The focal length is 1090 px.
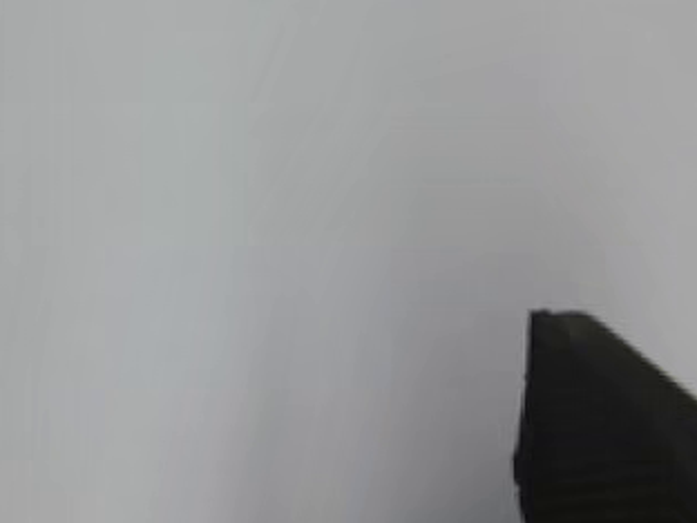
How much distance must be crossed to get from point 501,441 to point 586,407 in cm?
25.1

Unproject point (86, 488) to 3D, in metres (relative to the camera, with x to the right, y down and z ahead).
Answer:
(-0.080, 0.069, 0.336)

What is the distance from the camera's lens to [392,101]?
0.40 metres

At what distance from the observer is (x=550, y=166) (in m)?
0.39

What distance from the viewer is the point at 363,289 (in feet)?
1.21

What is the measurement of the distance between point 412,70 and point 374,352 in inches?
4.36

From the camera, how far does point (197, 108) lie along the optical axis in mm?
393

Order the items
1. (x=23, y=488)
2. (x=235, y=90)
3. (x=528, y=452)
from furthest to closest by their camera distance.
(x=235, y=90), (x=23, y=488), (x=528, y=452)

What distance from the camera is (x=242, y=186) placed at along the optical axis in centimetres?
38.1

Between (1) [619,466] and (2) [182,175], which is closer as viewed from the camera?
(1) [619,466]

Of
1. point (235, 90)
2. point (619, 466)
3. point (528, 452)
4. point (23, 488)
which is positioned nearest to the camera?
point (619, 466)

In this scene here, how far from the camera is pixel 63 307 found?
0.36 metres

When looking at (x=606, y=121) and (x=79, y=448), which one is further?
(x=606, y=121)

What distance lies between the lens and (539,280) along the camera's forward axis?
0.37 meters

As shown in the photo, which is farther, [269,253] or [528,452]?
[269,253]

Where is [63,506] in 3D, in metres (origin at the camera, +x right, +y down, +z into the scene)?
(-0.086, 0.074, 0.334)

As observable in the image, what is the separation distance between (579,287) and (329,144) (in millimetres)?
98

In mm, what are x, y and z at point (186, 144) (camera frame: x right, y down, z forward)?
(-58, -42, 387)

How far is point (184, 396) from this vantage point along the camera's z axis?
350mm

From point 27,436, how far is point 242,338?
74mm

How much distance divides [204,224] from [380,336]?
0.07 m

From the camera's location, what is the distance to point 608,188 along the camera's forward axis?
38.9cm

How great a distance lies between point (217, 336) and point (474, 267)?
8.9 cm
